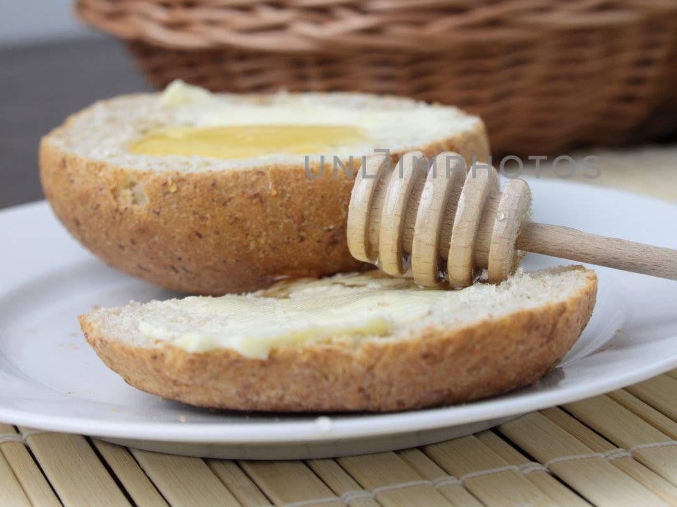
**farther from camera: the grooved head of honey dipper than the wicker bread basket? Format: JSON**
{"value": false}

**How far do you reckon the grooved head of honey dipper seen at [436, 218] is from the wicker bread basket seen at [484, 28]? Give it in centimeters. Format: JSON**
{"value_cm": 17.4}

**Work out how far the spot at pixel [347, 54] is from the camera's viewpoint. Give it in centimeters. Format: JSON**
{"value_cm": 56.0}

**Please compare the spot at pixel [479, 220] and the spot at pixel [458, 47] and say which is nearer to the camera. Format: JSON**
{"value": "spot at pixel [479, 220]"}

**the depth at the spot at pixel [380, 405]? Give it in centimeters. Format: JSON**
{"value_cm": 36.0}

